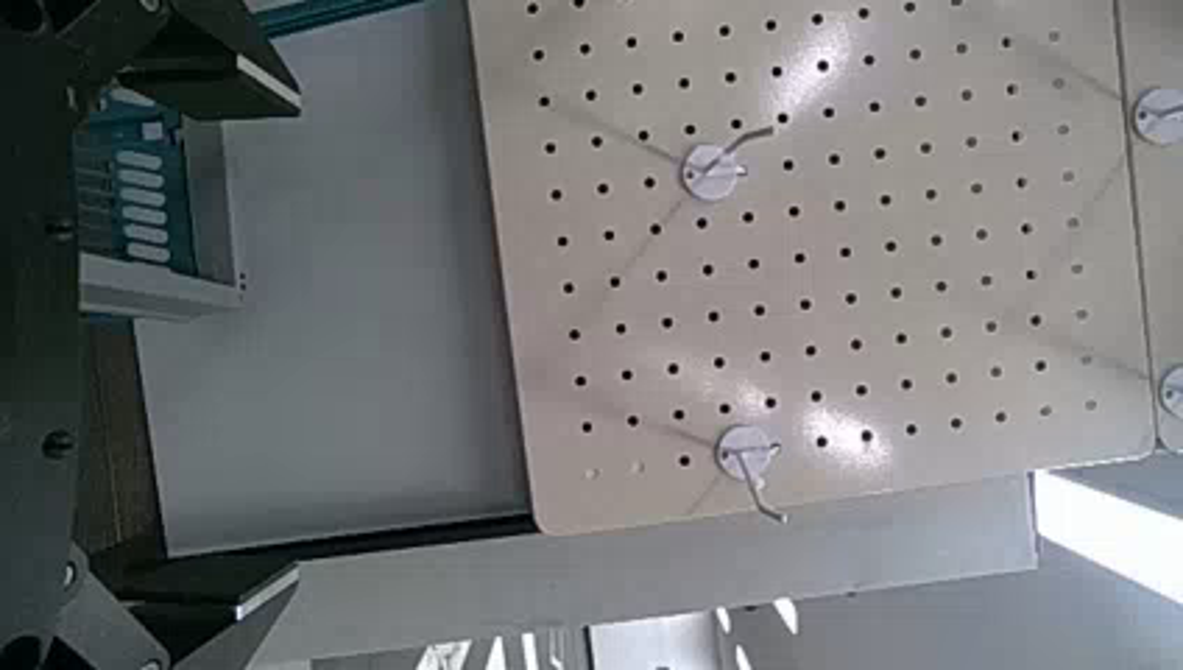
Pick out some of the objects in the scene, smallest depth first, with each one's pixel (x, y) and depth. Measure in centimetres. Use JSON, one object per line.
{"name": "white metal hook", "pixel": [712, 171], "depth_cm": 37.1}
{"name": "beige pegboard", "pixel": [894, 244], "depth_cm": 37.6}
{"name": "white metal hook", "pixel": [746, 453], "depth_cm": 37.8}

